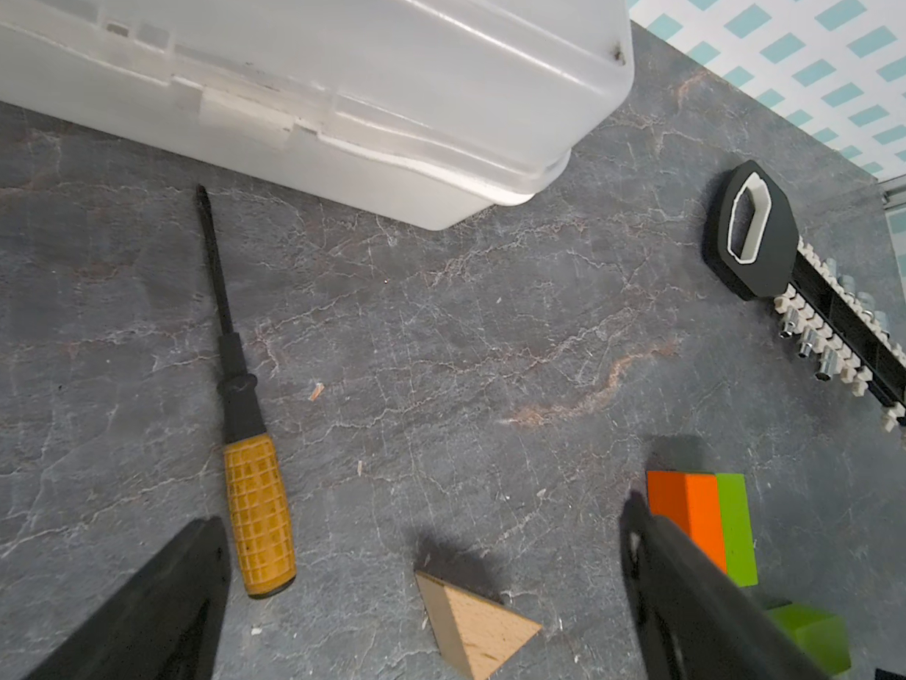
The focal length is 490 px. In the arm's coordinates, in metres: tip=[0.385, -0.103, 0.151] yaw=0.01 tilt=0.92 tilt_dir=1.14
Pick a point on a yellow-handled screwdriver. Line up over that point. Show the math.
Yellow-handled screwdriver: at (259, 504)
Going straight down, the gripper lands at: (273, 504)
Gap right in the picture ≈ -0.006 m
Gap up in the picture ≈ 0.000 m
Picture right, in the arm's axes = (cos(yaw), sin(yaw)) = (cos(0.01), sin(0.01)) = (1.000, 0.010)
Picture up, in the arm's axes = (-sin(yaw), cos(yaw)) = (-0.010, 1.000)
Move = gap right × picture right + gap up × picture up = -0.006 × (1.000, 0.010) + 0.000 × (-0.010, 1.000) = (-0.006, 0.000) m
Target = tip + move = (0.385, -0.103) + (-0.006, 0.000) = (0.379, -0.103) m
Distance to move = √((-0.006)² + 0.000²) = 0.006 m
Lined up to begin with (within 0.02 m)? 0.006 < 0.02, so yes
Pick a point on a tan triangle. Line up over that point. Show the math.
Tan triangle: at (479, 633)
Going straight down, the gripper lands at: (273, 504)
Gap right in the picture ≈ 0.090 m
Gap up in the picture ≈ -0.051 m
Picture right, in the arm's axes = (cos(yaw), sin(yaw)) = (cos(0.01), sin(0.01)) = (1.000, 0.010)
Picture up, in the arm's axes = (-sin(yaw), cos(yaw)) = (-0.010, 1.000)
Move = gap right × picture right + gap up × picture up = 0.090 × (1.000, 0.010) + (-0.051) × (-0.010, 1.000) = (0.091, -0.050) m
Target = tip + move = (0.385, -0.103) + (0.091, -0.050) = (0.476, -0.153) m
Distance to move = √(0.091² + (-0.050)²) = 0.104 m
Lined up to begin with (within 0.02 m)? 0.104 ≥ 0.02, so no
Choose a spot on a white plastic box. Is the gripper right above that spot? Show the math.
White plastic box: at (347, 20)
Going straight down, the gripper lands at: (273, 504)
Gap right in the picture ≈ -0.014 m (as if seen from straight overhead; perspective puts the point's pixel right of the landing spot)
Gap up in the picture ≈ 0.131 m
Picture right, in the arm's axes = (cos(yaw), sin(yaw)) = (cos(0.01), sin(0.01)) = (1.000, 0.010)
Picture up, in the arm's axes = (-sin(yaw), cos(yaw)) = (-0.010, 1.000)
Move = gap right × picture right + gap up × picture up = -0.014 × (1.000, 0.010) + 0.131 × (-0.010, 1.000) = (-0.015, 0.131) m
Target = tip + move = (0.385, -0.103) + (-0.015, 0.131) = (0.370, 0.028) m
Distance to move = √((-0.015)² + 0.131²) = 0.132 m
Lined up (within 0.02 m)? 0.132 ≥ 0.02, so no
